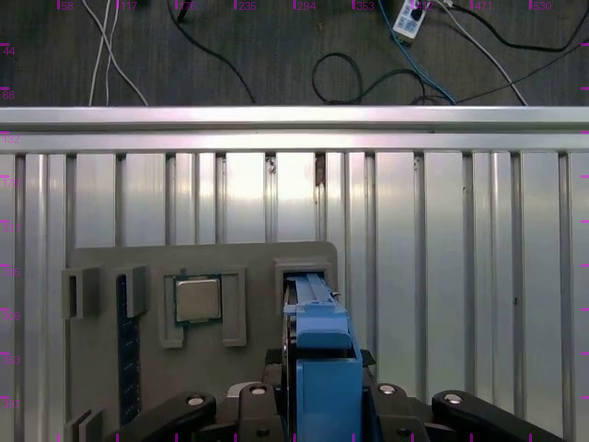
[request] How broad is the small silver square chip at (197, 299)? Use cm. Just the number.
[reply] 3.2
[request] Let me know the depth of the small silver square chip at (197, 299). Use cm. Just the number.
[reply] 27.3
